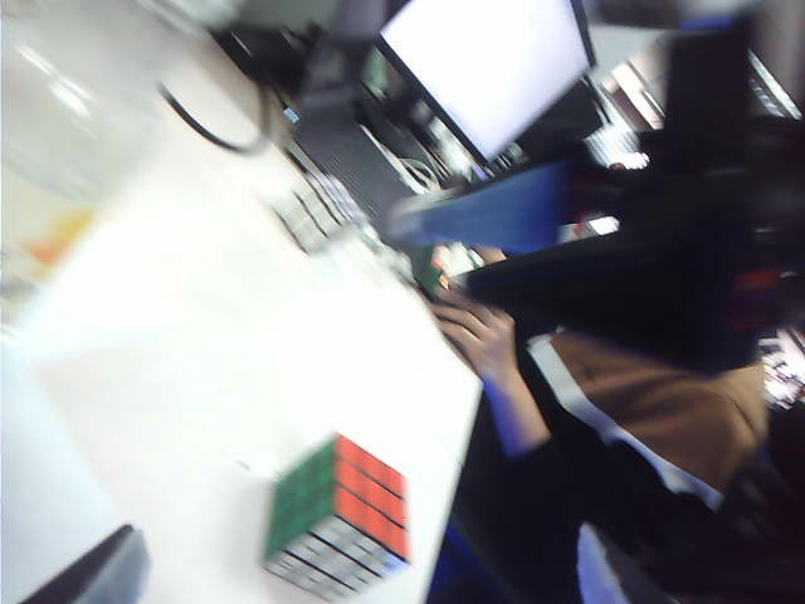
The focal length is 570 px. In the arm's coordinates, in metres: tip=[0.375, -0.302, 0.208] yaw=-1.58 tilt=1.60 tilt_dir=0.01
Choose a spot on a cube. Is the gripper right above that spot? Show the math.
Cube: at (340, 521)
Spot straight below the gripper: below the picture
Offset right in the picture ≈ 0.085 m
Offset up in the picture ≈ 0.141 m
Picture right, in the arm's axes = (cos(yaw), sin(yaw)) = (cos(-1.58), sin(-1.58)) = (-0.009, -1.000)
Picture up, in the arm's axes = (-sin(yaw), cos(yaw)) = (1.000, -0.009)
Move = offset right × picture right + offset up × picture up = 0.085 × (-0.009, -1.000) + 0.141 × (1.000, -0.009) = (0.140, -0.086) m
New position = tip + move = (0.375, -0.302) + (0.140, -0.086) = (0.515, -0.388) m
Distance to move = √(0.140² + (-0.086)²) = 0.164 m
Lined up (within 0.02 m)? 0.164 ≥ 0.02, so no
